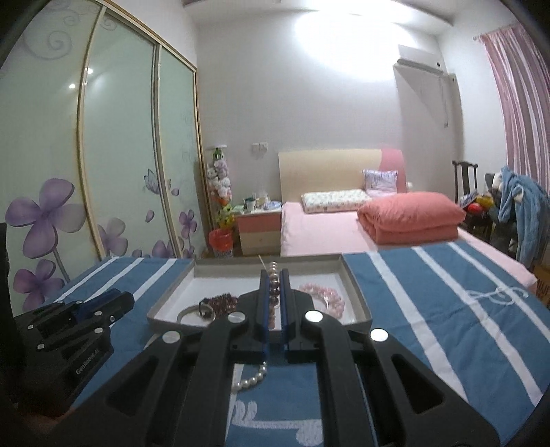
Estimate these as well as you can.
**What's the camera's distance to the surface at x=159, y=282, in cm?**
That's 42.6 cm.

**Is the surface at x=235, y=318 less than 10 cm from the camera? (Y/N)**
Y

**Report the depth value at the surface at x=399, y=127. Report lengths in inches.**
I'd estimate 80.7 in.

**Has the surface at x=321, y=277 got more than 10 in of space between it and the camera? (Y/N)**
Y

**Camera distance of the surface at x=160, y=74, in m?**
Approximately 1.267 m.

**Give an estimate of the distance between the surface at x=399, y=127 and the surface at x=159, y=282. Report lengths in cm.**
Roughly 275.9 cm in a straight line.

